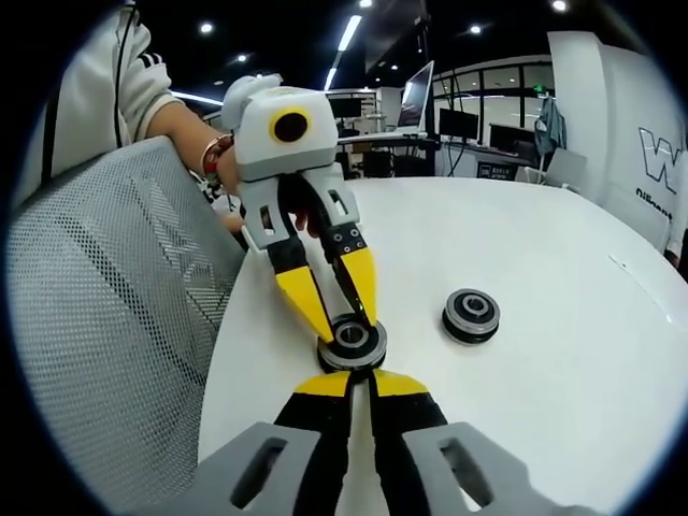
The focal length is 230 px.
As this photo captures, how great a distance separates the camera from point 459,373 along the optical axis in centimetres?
12.0

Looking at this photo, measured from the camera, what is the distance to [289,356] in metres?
0.140

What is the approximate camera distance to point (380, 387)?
0.291 feet

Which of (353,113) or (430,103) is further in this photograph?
(353,113)

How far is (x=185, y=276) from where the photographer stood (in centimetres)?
17.1

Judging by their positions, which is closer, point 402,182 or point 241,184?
point 241,184

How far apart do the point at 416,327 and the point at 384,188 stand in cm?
37.0

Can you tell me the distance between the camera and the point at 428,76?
0.467m

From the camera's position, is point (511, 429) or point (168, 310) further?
point (168, 310)

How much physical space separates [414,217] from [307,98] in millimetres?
247

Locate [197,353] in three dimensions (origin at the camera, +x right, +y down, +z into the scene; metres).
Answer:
(-0.136, 0.077, 0.151)

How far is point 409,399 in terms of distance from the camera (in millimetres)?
74

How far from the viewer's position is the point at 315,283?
0.431 feet

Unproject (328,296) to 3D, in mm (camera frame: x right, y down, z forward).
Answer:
(-22, 27, 189)

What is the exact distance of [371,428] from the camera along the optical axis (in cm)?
9.7

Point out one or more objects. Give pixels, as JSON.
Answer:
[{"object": "black rubber ring", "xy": [352, 364]}, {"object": "grey mesh chair", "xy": [119, 324]}]

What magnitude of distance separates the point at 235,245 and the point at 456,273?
258mm

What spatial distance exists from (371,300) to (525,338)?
0.125 metres
